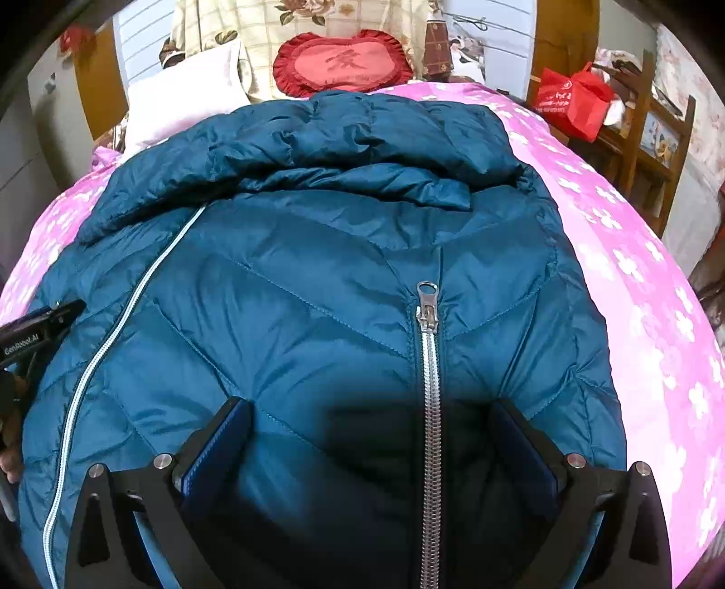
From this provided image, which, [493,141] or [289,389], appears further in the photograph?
[493,141]

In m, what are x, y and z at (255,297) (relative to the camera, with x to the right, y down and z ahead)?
(-0.053, -0.011, 0.128)

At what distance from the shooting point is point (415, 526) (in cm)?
7.9

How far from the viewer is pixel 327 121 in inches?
6.86

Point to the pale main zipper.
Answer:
(113,335)

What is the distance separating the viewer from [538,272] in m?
0.131

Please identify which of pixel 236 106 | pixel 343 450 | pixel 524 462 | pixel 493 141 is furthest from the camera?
pixel 236 106

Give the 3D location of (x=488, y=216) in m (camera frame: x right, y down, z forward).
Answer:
(0.081, -0.068, 0.161)

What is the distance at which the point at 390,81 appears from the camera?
639 mm

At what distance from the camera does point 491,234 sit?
0.496ft

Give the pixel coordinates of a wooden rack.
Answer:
(653, 136)

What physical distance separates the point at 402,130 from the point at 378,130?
18 millimetres

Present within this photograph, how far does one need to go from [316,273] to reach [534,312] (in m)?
0.110

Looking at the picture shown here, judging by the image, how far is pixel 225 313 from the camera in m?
0.123

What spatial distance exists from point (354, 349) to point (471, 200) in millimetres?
137

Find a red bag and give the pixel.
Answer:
(571, 100)

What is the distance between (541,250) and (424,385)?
111 mm

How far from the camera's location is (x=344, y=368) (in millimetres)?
110

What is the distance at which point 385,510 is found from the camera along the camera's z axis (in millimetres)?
83

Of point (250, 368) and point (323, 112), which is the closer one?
point (250, 368)
